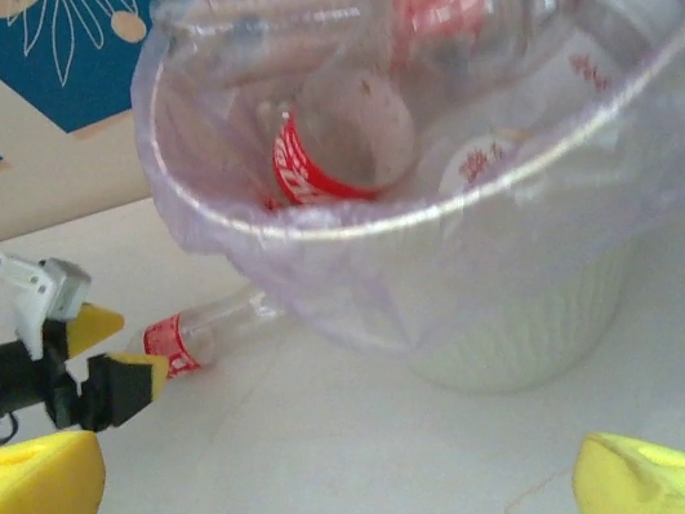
Operator: Depth of the surface at <4, 404> from the viewer?
[a] 78.0 centimeters [b] 38.7 centimeters
Robot: [b] 38.7 centimeters
Operator: Out of the surface at <23, 323> and the surface at <649, 71>, which is closer in?
[a] the surface at <649, 71> [b] the surface at <23, 323>
Robot: [a] the surface at <649, 71>
Operator: How far does the surface at <23, 323> sit from the surface at <103, 123>?
[a] 23.6 centimeters [b] 47.1 centimeters [c] 33.4 centimeters
Robot: [c] 33.4 centimeters
